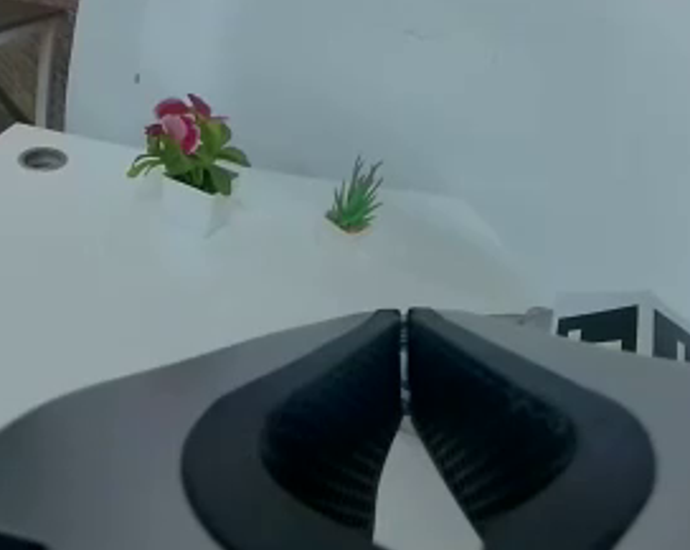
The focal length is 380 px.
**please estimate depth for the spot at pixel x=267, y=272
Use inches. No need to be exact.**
Maybe 17in.

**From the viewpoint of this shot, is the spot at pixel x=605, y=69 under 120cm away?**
Yes

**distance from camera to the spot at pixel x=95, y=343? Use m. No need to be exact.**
About 0.30m.

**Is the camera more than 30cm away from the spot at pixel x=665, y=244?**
Yes

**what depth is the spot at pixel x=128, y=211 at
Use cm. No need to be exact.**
I'd say 44cm.

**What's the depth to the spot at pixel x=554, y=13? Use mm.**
Its depth is about 490mm.

